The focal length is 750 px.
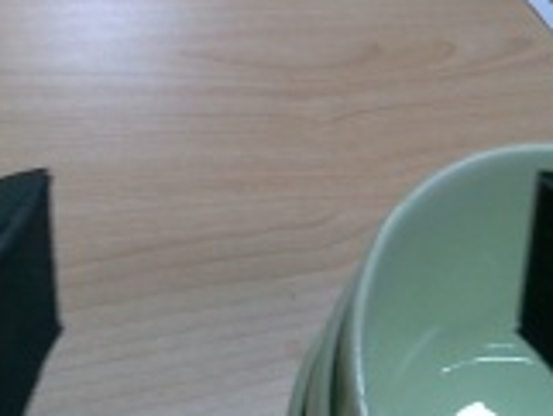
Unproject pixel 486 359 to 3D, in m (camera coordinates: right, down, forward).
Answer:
(0.057, 0.041, 0.209)

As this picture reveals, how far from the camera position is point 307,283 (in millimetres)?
259

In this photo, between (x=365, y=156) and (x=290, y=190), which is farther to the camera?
(x=365, y=156)

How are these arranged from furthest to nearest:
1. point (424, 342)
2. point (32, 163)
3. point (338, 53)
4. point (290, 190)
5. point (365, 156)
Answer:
point (338, 53) > point (365, 156) > point (290, 190) > point (32, 163) > point (424, 342)

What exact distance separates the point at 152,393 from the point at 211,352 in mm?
23

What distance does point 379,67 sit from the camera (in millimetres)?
347

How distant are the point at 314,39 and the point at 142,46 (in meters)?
0.083

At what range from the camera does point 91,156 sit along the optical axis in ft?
0.880

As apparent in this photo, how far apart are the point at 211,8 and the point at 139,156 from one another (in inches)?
4.08

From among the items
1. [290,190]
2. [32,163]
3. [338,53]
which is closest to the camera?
[32,163]

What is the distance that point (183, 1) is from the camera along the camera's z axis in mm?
341

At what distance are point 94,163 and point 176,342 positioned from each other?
0.077m

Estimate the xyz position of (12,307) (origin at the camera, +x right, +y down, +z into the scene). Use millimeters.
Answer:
(-29, 11, 81)

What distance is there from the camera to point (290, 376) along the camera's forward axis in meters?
0.234

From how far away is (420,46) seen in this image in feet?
1.203

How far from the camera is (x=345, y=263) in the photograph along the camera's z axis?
26.9 centimetres

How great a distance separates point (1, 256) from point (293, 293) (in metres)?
0.182

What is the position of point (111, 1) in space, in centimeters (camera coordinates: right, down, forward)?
(-7.4, -9.3, 32.8)

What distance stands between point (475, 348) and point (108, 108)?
0.162 metres

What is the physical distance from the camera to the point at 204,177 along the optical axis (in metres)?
0.276

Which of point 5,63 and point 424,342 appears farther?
point 5,63

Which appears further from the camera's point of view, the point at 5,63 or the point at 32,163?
the point at 5,63

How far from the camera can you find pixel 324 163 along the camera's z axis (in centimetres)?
29.8
